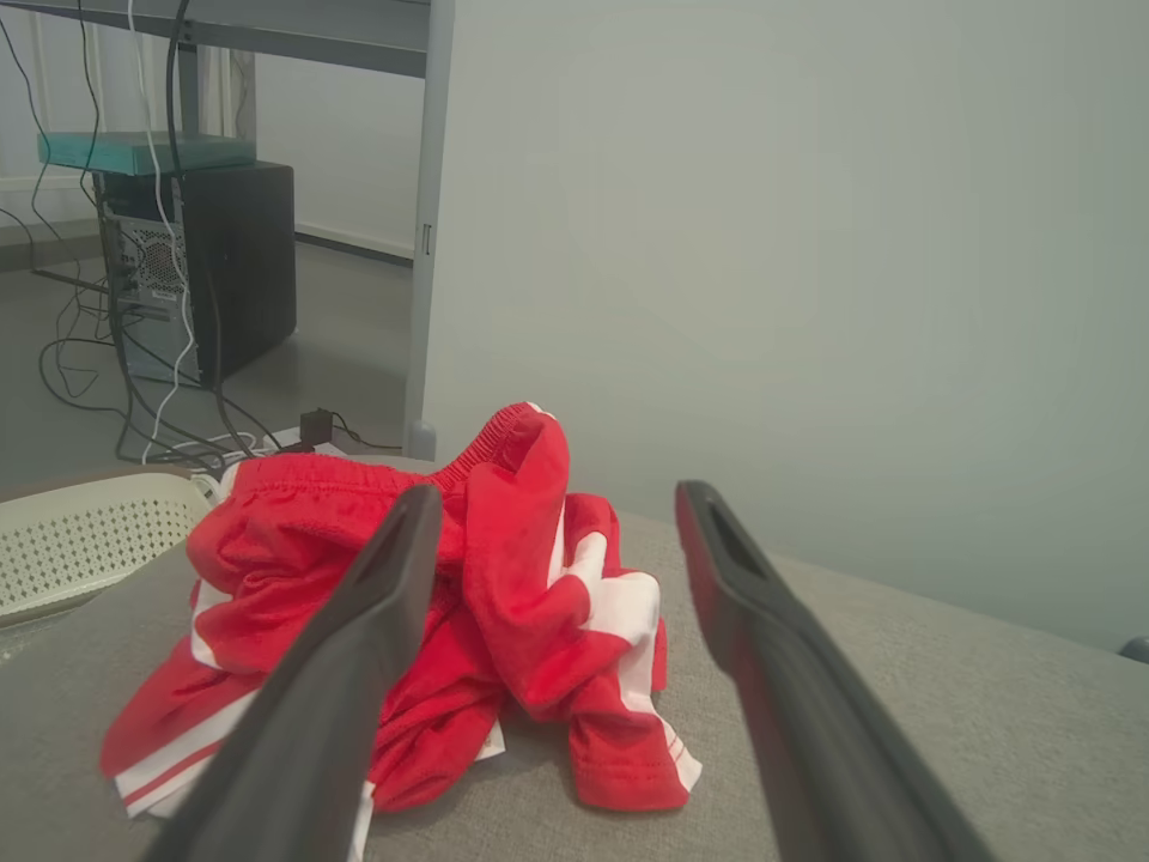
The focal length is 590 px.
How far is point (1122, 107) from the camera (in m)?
0.486
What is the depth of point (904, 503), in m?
0.684
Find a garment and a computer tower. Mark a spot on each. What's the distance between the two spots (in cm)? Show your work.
Garment: at (545, 630), depth ≈ 22.1 cm
Computer tower: at (225, 201), depth ≈ 122.7 cm
Gap across the image ≈ 94.3 cm
Depth gap = 122.7 − 22.1 = 100.6 cm
Straight-line distance = √(gap across the image² + depth gap²) = √(94.3² + 100.6²) = 137.9 cm
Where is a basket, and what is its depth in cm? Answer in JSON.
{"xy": [18, 558], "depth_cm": 73.7}
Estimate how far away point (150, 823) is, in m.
0.209
